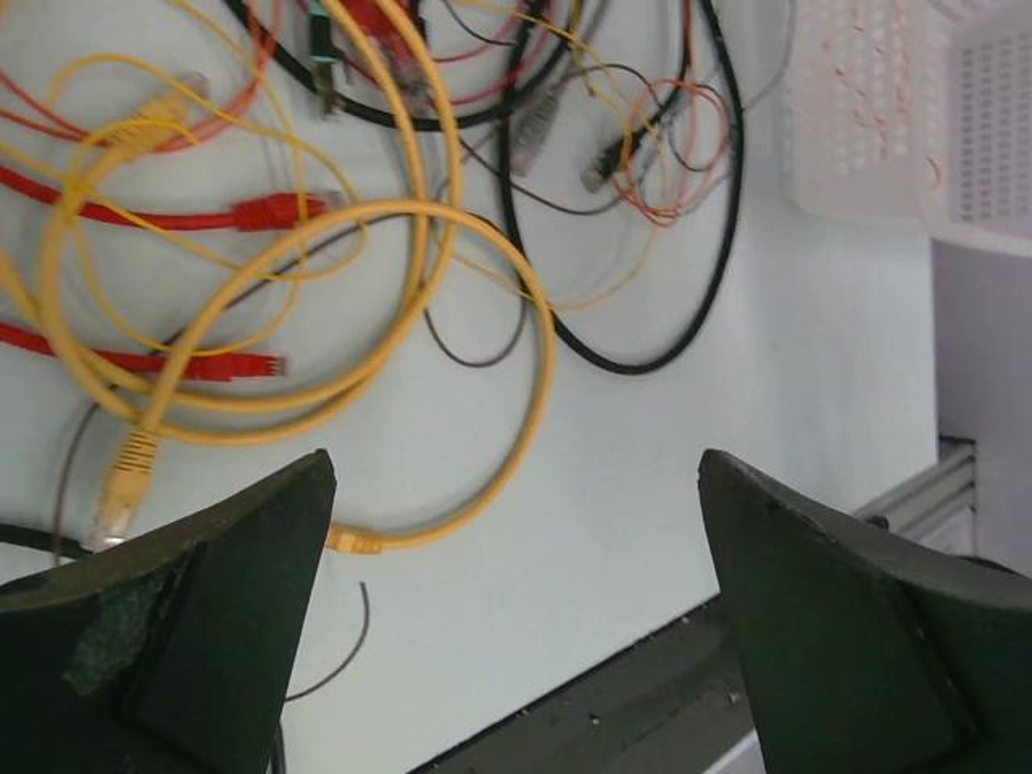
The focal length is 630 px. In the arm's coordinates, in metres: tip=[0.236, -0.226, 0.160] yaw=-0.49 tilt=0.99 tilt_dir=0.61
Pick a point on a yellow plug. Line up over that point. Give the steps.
Yellow plug: at (126, 482)
Where the gripper would land: (322, 422)
Gap right in the picture ~ -0.073 m
Gap up in the picture ~ -0.015 m
Picture right, in the arm's axes = (cos(yaw), sin(yaw)) = (cos(-0.49), sin(-0.49)) = (0.882, -0.471)
Picture up, in the arm's axes = (-sin(yaw), cos(yaw)) = (0.471, 0.882)
Move = gap right * picture right + gap up * picture up = -0.073 * (0.882, -0.471) + (-0.015) * (0.471, 0.882) = (-0.071, 0.021) m
New position = tip + move = (0.236, -0.226) + (-0.071, 0.021) = (0.165, -0.205) m
Length of the move = sqrt((-0.071)**2 + 0.021**2) = 0.074 m
Already lined up (within 0.02 m)? 0.074 >= 0.02, so no
